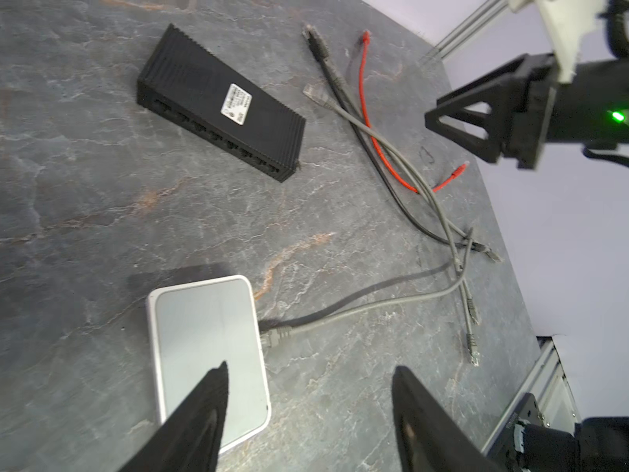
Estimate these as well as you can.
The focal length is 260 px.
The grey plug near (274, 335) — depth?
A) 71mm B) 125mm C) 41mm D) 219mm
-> D) 219mm
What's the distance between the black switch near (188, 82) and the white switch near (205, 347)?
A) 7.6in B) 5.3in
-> A) 7.6in
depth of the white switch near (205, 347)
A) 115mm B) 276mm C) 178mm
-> C) 178mm
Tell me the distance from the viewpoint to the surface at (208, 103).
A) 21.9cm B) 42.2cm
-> A) 21.9cm
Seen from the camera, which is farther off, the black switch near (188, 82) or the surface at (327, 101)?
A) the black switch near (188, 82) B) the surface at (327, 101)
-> B) the surface at (327, 101)
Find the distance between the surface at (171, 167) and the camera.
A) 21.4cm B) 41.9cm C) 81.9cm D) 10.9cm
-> A) 21.4cm
